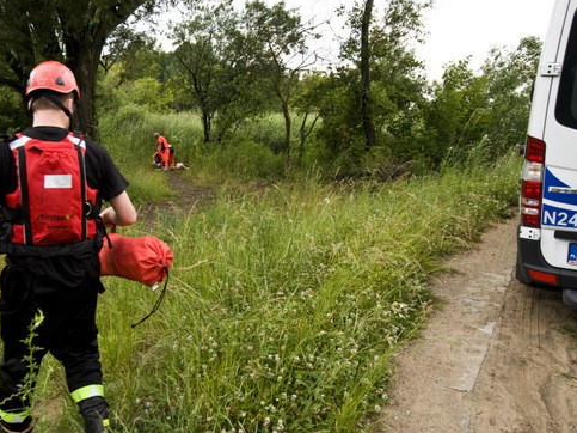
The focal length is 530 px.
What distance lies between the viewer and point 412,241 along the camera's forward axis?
5.29 m

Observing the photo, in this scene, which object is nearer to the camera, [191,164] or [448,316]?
[448,316]

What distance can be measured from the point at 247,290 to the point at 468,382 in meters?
1.56

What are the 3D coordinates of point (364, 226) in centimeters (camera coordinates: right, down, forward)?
(74, 10, 532)

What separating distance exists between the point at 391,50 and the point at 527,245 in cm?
1277

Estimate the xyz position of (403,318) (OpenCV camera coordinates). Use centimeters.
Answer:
(83, 75, 401)

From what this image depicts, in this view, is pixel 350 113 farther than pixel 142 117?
No

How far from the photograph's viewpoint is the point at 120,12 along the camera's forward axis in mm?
9282

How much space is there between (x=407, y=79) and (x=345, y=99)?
6.12 feet

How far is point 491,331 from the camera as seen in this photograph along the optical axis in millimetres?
4146

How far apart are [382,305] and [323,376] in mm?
1190

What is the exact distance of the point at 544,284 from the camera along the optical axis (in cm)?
400

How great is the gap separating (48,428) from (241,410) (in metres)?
0.97

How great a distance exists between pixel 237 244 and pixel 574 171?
8.43 feet

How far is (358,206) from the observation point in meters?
6.40

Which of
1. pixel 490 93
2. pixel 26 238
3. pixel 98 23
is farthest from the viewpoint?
pixel 490 93

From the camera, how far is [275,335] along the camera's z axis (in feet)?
10.4

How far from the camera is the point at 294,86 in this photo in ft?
57.6

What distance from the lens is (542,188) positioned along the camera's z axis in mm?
3888

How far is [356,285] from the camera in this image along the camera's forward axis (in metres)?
4.05

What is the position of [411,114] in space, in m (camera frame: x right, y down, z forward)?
(3.50, -2.95, 15.69)

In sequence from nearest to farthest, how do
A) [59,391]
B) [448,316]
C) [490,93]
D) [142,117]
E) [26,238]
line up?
[26,238], [59,391], [448,316], [490,93], [142,117]

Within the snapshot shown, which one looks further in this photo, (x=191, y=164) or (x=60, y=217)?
(x=191, y=164)
